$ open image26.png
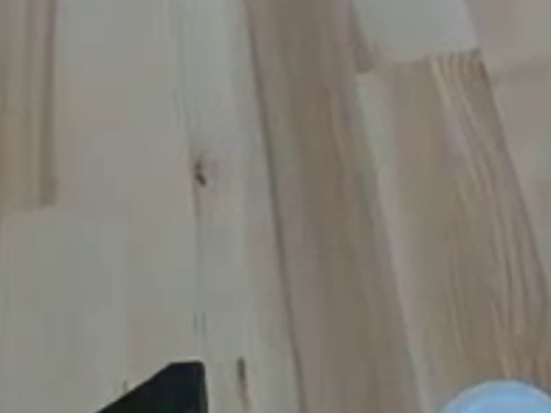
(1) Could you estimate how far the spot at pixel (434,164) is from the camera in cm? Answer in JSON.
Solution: {"value_cm": 29.5}
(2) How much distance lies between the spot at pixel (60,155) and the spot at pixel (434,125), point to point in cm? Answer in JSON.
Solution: {"value_cm": 13.3}
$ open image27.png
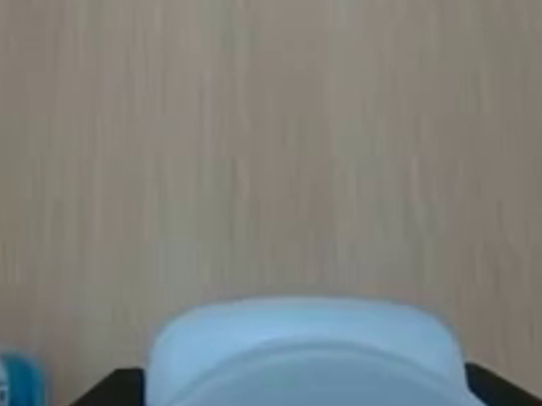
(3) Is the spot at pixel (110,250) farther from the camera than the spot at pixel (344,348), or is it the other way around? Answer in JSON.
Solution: {"value": "spot at pixel (110,250)"}
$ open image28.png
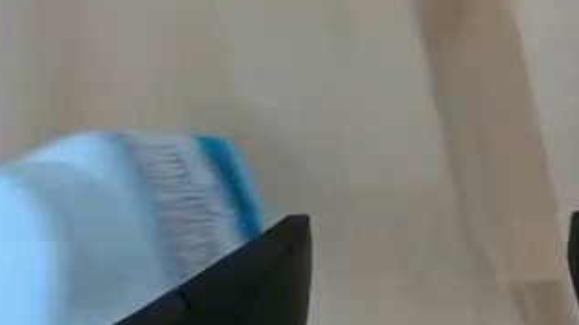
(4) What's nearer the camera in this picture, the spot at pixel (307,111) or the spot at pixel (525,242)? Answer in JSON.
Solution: {"value": "spot at pixel (307,111)"}
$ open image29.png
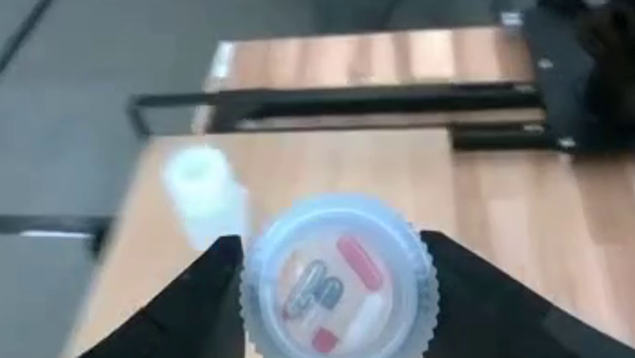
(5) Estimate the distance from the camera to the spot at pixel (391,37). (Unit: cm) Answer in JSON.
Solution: {"value_cm": 67.5}
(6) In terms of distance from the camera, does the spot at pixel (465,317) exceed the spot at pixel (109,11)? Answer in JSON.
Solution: {"value": false}
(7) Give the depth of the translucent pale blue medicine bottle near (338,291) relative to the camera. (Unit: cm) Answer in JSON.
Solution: {"value_cm": 8.9}
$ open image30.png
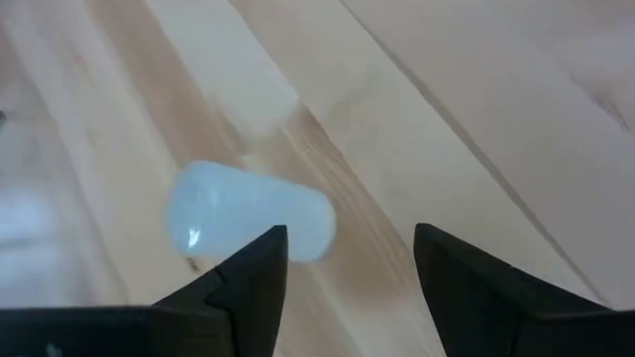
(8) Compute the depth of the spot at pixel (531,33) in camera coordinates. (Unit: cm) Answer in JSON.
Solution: {"value_cm": 13.4}
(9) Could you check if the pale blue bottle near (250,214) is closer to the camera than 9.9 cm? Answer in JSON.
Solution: {"value": false}
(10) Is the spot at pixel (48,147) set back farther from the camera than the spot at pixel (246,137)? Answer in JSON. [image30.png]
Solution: {"value": true}
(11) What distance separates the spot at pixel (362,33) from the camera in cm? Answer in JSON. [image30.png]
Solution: {"value_cm": 16.1}
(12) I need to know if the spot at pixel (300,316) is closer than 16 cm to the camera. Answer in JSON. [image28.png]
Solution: {"value": true}
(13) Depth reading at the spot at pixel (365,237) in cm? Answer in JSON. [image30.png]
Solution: {"value_cm": 15.2}
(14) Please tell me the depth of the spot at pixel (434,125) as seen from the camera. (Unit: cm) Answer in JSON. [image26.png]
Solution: {"value_cm": 30.3}
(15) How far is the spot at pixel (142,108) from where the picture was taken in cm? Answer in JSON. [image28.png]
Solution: {"value_cm": 20.1}
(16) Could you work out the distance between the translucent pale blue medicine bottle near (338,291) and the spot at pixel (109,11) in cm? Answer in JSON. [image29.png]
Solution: {"value_cm": 255.7}
